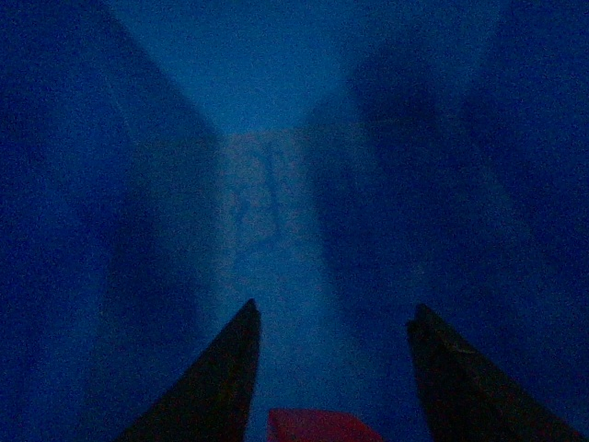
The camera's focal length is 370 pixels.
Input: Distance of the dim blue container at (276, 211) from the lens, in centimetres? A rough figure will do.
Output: 28cm from the camera.
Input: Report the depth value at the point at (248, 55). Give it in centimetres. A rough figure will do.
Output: It's roughly 29cm from the lens.
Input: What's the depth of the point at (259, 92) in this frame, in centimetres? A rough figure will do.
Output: 31cm or so.
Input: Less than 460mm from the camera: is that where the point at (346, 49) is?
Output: yes
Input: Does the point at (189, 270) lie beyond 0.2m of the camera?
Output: yes
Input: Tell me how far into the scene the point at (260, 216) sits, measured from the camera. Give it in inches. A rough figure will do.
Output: It's 11in away.
